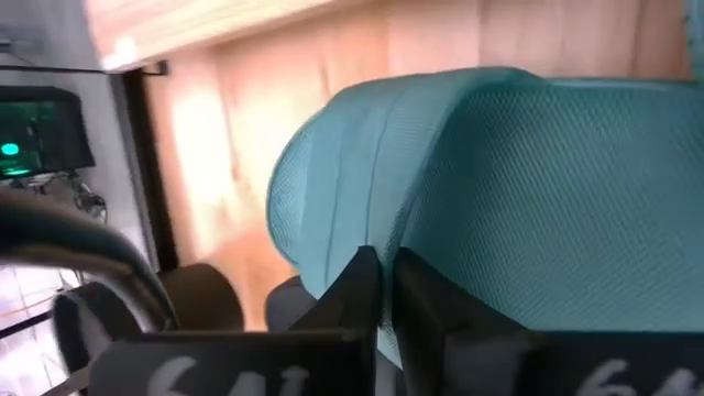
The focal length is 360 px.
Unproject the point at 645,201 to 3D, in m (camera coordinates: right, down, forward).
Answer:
(0.092, 0.000, 0.111)

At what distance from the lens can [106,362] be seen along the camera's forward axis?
1.39 inches

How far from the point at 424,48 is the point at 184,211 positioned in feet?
0.80

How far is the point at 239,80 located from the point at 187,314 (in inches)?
6.47

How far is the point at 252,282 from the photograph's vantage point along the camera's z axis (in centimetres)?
28.3

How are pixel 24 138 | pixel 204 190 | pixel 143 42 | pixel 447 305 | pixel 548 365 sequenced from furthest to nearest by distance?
pixel 24 138
pixel 204 190
pixel 143 42
pixel 447 305
pixel 548 365

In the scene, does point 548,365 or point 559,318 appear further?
point 559,318

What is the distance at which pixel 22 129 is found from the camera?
2.00 metres

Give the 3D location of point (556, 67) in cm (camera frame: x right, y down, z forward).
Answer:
(7.8, -5.1, 13.6)

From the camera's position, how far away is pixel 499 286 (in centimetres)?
12.1

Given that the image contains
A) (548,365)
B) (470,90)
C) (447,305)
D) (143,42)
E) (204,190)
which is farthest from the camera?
(204,190)

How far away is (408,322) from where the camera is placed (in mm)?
80

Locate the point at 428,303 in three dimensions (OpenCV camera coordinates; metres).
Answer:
(0.014, 0.020, 0.069)

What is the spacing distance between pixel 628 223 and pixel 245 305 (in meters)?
0.26

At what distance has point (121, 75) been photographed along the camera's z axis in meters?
0.28

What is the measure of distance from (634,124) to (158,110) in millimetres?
306

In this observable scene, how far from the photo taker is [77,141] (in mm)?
2222

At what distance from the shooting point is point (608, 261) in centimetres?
11.4

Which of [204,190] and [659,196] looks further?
[204,190]

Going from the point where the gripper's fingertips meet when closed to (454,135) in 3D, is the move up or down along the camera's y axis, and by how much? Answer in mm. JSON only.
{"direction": "up", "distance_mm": 39}

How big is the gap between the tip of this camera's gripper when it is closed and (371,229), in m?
0.01

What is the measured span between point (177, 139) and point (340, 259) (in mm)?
221

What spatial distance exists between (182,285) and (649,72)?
0.30m

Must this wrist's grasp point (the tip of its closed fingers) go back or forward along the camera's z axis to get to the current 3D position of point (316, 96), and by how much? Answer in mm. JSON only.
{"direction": "forward", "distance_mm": 90}

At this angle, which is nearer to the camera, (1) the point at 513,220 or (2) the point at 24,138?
(1) the point at 513,220

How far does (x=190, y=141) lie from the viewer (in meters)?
0.28

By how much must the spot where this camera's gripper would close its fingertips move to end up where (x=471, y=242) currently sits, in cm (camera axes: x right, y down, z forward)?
(2.9, -0.5, 1.0)
